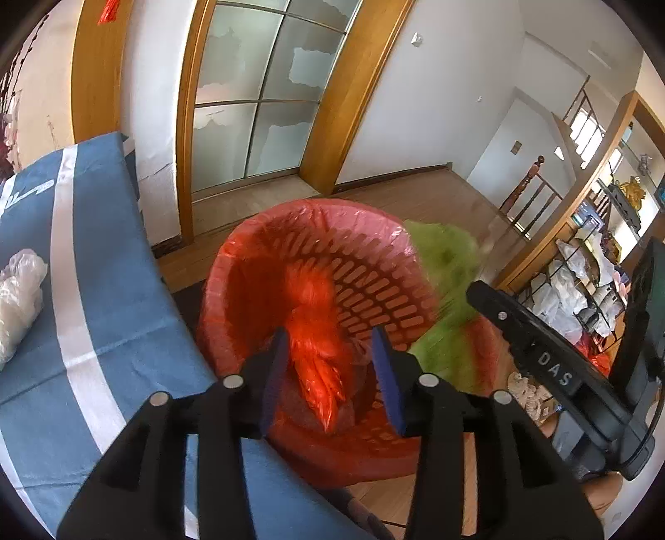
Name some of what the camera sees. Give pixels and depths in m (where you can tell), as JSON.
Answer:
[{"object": "red bag", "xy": [318, 332]}, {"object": "red basket", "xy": [266, 266], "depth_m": 0.236}, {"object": "blue striped table", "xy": [96, 291]}, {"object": "clear plastic bag", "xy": [19, 299]}]

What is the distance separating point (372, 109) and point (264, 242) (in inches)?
58.25

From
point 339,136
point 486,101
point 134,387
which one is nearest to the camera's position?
point 134,387

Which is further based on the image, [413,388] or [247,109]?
[247,109]

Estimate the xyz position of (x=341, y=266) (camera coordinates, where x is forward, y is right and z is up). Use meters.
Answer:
(0.355, 0.014, 0.008)

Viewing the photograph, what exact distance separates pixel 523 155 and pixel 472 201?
2.286 m

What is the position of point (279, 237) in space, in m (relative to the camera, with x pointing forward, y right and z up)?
(0.260, -0.053, 0.035)

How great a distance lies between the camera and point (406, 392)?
0.072 m

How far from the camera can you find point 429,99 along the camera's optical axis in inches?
62.75

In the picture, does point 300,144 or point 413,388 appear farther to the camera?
point 300,144

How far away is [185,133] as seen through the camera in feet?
2.202

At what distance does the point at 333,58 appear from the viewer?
44.01 inches

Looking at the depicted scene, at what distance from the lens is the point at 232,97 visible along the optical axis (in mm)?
948

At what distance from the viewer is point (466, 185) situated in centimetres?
326.6

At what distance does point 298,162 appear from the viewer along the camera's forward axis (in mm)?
1674

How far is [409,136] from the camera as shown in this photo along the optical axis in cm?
186.6

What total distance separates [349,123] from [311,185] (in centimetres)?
54.1

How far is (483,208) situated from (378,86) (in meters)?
2.500
